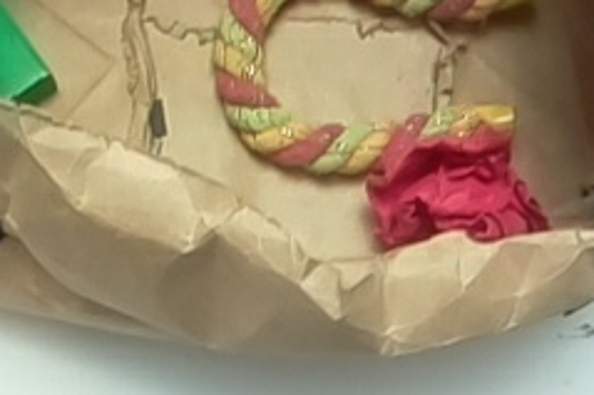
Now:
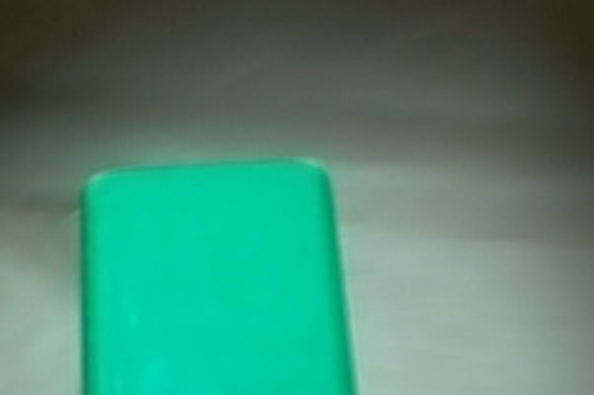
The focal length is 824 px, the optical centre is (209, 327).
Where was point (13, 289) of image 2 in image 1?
out of view
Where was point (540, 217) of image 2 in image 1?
out of view
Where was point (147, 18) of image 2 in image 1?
out of view
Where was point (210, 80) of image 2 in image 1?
out of view
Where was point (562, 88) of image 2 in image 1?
out of view
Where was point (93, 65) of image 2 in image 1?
out of view
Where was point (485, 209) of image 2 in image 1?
out of view
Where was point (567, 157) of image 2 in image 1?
out of view
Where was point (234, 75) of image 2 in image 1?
out of view
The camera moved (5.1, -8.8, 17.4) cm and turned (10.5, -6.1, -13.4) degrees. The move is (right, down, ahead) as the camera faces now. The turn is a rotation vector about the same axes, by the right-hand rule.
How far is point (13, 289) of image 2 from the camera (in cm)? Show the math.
Match in image 1: out of view, so can't triangulate
Estimated depth ~ 15.0 cm
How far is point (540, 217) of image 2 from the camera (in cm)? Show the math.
Match in image 1: out of view, so can't triangulate
Estimated depth ~ 14.6 cm
